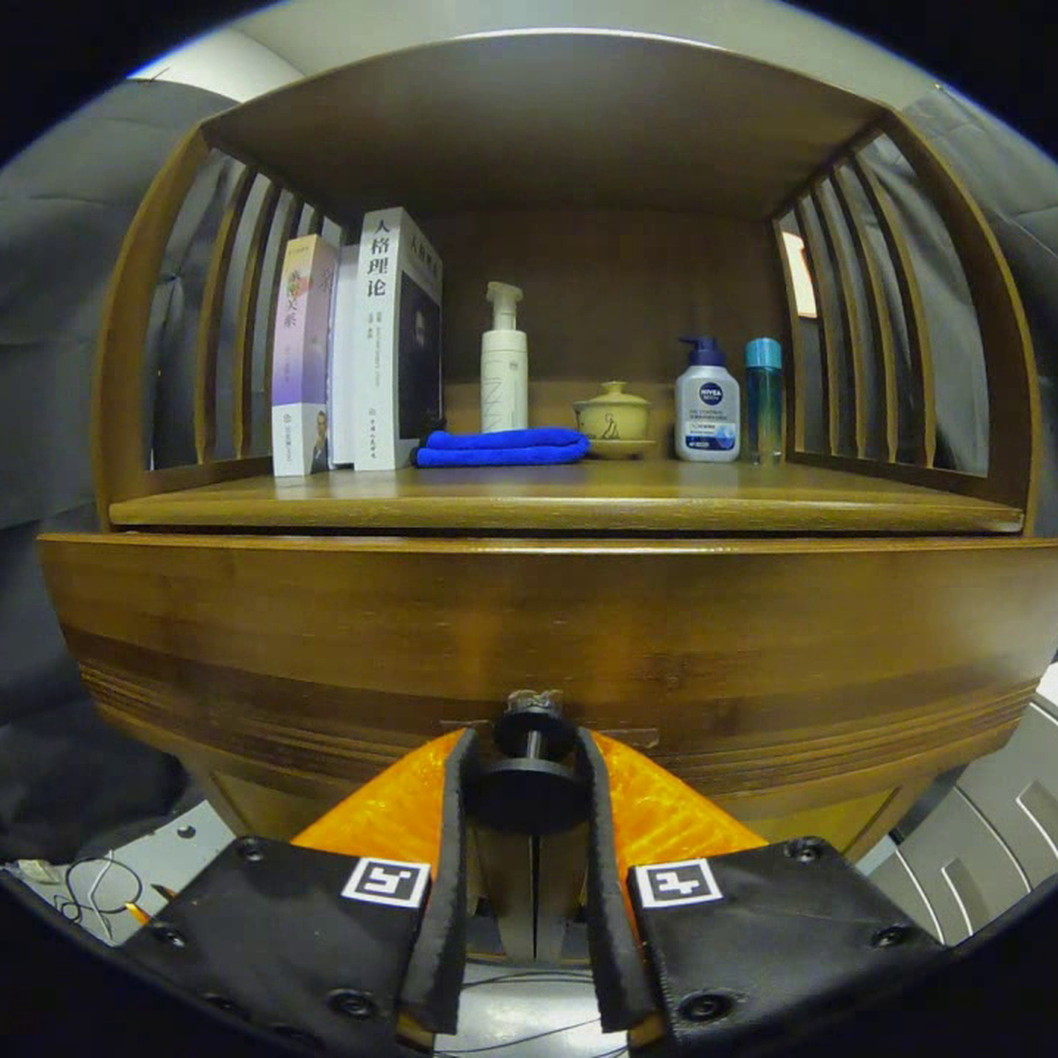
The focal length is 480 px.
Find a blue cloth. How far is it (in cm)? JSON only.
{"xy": [516, 445], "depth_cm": 36.4}
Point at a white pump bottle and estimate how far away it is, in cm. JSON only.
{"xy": [503, 343], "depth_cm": 39.1}
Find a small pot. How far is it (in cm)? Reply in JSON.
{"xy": [614, 416], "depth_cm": 41.1}
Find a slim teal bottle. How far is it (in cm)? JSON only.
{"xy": [764, 394], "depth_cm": 39.5}
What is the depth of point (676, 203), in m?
0.401
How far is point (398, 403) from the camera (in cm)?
35.0
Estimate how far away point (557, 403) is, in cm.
49.9
